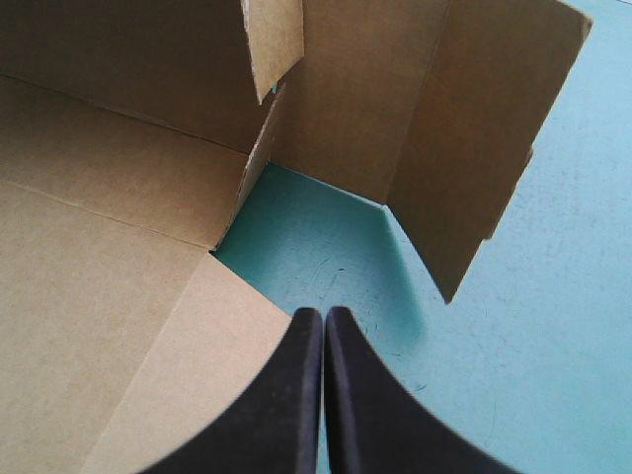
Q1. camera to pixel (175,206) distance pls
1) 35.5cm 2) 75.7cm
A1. 1

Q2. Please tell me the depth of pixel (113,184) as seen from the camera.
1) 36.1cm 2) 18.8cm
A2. 1

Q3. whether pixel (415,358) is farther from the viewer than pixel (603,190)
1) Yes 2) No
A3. 2

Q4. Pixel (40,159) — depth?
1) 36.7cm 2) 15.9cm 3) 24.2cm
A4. 1

